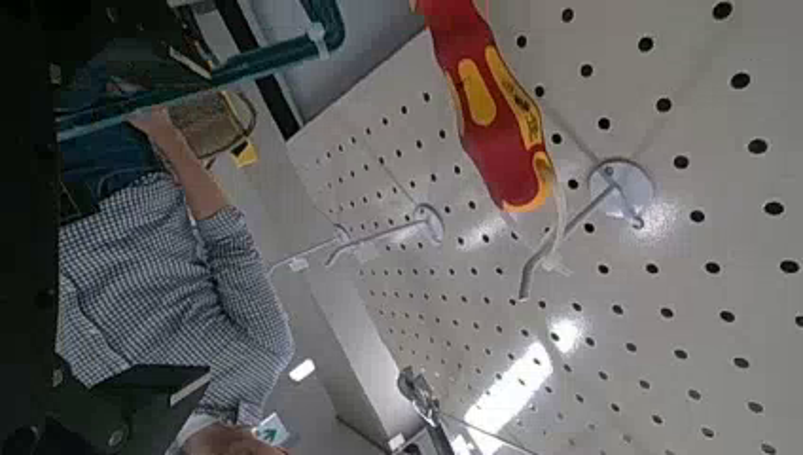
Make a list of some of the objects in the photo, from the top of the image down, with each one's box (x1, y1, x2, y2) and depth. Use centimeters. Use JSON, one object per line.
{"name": "white pegboard", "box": [290, 0, 803, 455], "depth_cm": 23.5}
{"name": "metal pegboard hook", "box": [517, 159, 655, 301], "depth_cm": 22.0}
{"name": "metal pegboard hook", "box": [324, 205, 445, 267], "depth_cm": 36.1}

